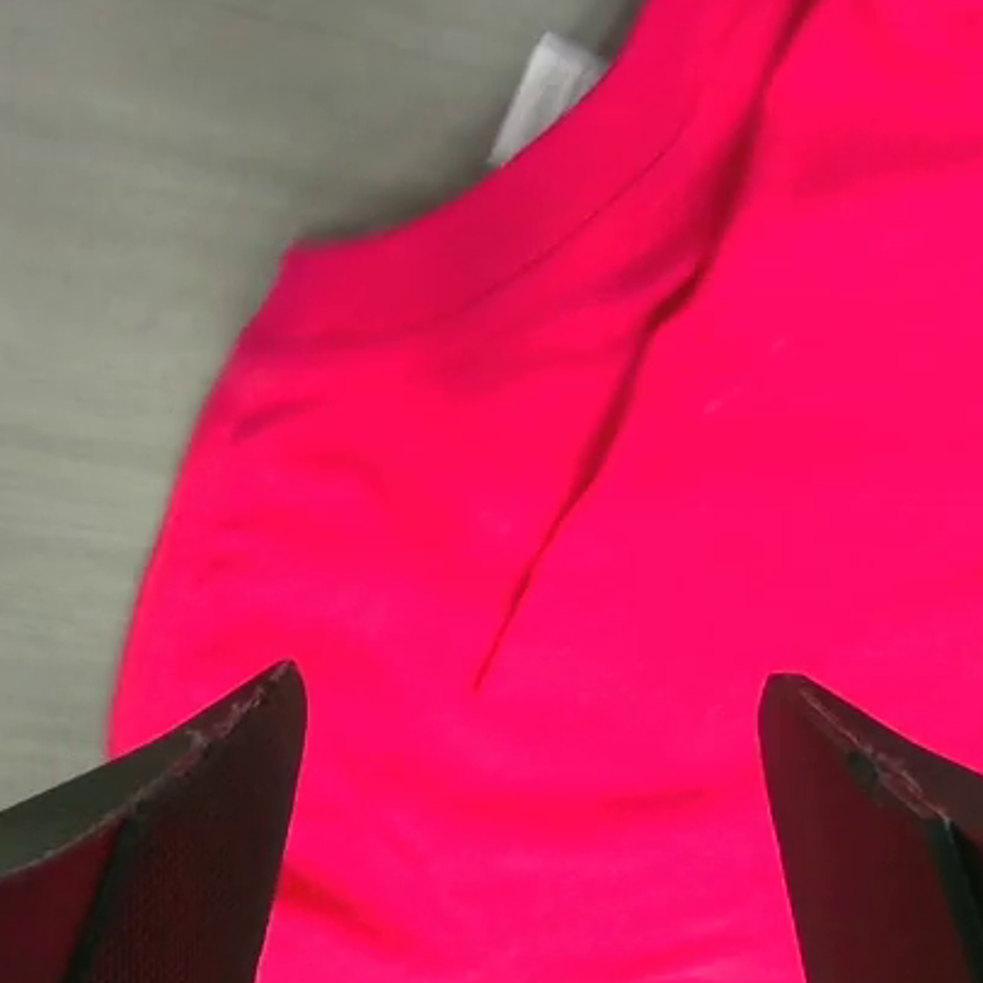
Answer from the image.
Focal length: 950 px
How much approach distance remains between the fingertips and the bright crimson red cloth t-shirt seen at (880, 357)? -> 10.1 centimeters from the fingertips.
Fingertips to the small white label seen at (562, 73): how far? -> It measures 12.6 centimeters.
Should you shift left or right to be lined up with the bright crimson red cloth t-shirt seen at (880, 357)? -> Right, I think.
